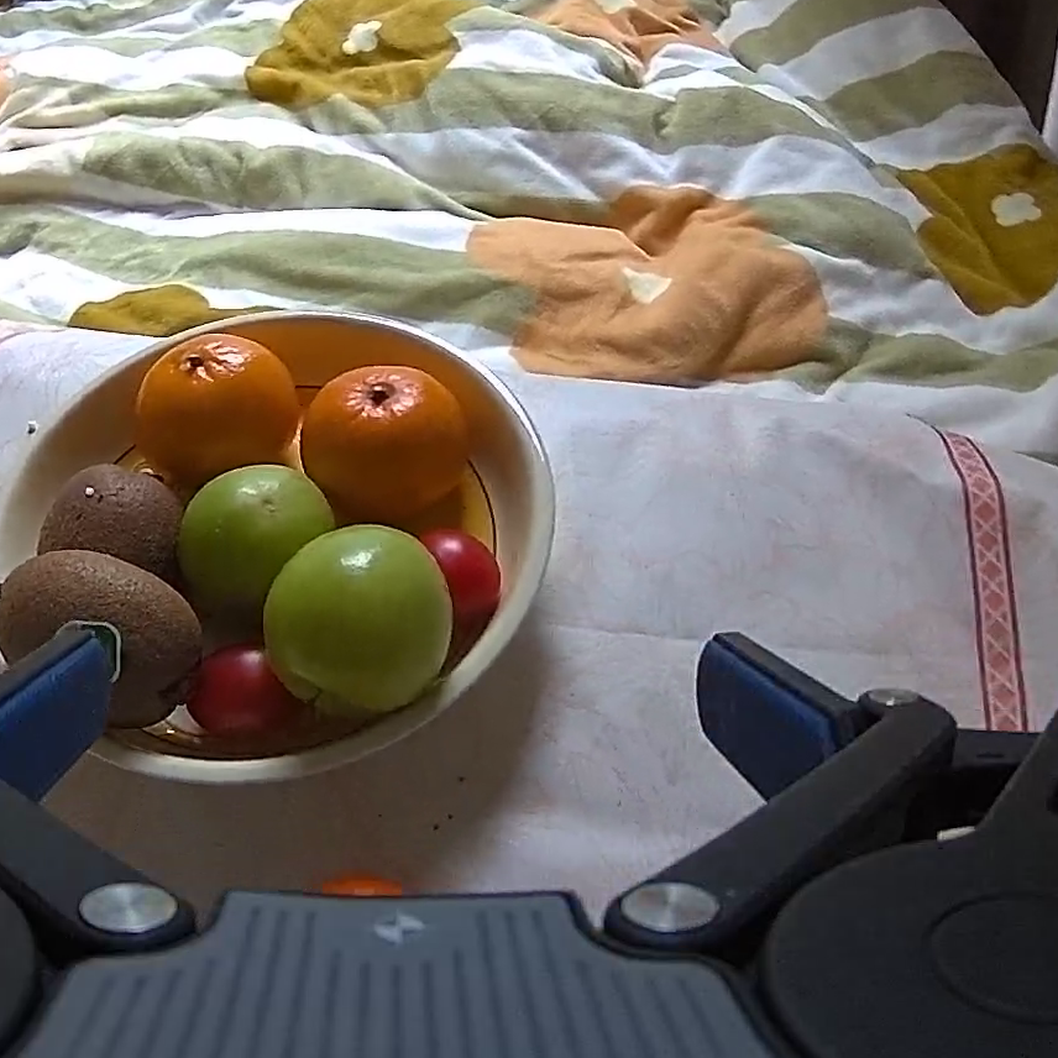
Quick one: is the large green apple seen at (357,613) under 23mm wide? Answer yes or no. No
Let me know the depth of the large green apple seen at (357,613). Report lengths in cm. 24.3
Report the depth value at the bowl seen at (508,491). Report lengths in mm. 319
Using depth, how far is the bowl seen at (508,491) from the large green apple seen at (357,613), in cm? 9.5
